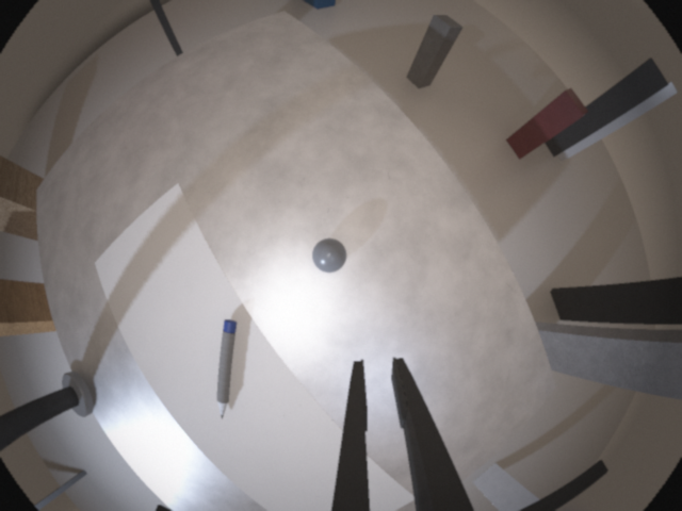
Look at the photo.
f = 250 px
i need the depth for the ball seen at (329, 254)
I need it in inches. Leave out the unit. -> 10.3
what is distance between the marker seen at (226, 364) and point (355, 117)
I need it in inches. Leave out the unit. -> 15.2
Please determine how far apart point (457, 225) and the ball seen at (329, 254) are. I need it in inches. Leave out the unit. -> 7.7
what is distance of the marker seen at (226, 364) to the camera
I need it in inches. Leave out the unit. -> 10.1
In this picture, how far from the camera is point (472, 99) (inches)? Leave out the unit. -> 58.9
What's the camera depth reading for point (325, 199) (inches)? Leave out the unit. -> 12.2
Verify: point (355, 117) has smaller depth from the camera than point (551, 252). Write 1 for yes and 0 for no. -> 1
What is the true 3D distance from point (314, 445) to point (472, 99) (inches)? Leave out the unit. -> 87.8
